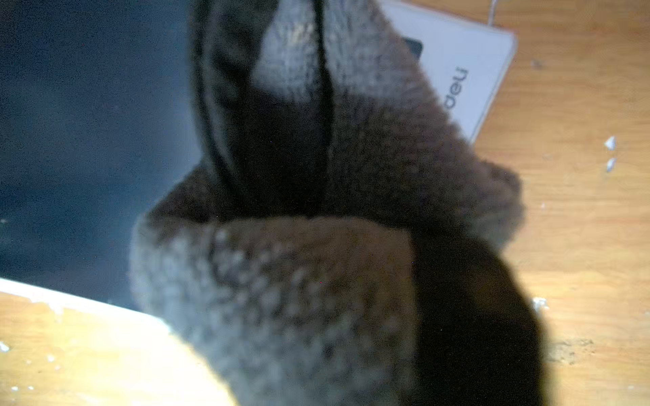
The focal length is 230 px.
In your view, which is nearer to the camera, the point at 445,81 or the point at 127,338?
the point at 445,81

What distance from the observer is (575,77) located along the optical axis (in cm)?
7.4

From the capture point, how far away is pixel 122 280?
11.2 centimetres

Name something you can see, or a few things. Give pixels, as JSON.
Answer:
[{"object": "grey cloth", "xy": [299, 299]}]

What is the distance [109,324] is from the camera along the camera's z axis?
125 mm

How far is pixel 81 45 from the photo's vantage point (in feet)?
0.252

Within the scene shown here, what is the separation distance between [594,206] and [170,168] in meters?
0.164

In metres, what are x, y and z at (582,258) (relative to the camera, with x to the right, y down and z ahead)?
(0.107, 0.022, 0.095)

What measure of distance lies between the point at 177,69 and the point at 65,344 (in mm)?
166

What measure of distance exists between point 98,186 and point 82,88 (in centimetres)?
3.5

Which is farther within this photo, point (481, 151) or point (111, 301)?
point (111, 301)

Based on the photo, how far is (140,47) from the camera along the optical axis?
76 millimetres

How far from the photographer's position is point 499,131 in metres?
0.081

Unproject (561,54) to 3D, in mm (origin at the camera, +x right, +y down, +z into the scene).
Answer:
(76, -44, 72)

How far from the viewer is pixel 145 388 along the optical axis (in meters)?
0.141

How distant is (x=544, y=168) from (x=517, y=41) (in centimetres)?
4.3

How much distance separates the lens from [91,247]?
0.105 metres

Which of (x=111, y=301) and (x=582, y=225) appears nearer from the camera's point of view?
(x=582, y=225)
